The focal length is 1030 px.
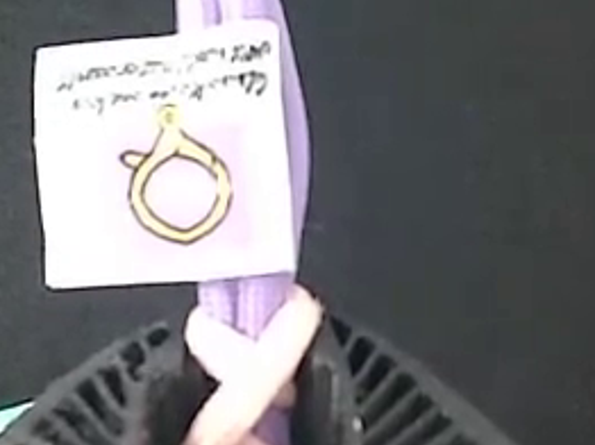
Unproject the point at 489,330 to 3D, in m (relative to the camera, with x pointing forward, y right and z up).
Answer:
(0.335, 0.062, -0.035)

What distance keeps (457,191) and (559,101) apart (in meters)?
0.050

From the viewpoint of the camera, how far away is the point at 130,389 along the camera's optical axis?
124 mm

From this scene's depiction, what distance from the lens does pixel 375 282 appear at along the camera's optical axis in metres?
0.343

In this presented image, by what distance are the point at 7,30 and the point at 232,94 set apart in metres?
0.283

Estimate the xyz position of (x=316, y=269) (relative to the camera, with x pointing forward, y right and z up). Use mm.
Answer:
(347, 6, -16)

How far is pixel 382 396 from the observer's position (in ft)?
0.398

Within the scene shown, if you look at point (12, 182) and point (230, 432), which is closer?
point (230, 432)

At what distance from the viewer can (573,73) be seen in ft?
1.191

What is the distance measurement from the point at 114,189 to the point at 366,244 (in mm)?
221

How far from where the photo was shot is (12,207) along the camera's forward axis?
1.191 ft

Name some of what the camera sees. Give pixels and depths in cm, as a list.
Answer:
- tag (162, 166): 13.1 cm

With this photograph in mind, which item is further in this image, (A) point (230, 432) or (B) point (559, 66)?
(B) point (559, 66)

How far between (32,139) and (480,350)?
0.571ft

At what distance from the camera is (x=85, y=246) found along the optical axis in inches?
5.22

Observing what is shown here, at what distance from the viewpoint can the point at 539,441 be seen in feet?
1.055

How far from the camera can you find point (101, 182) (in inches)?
5.21
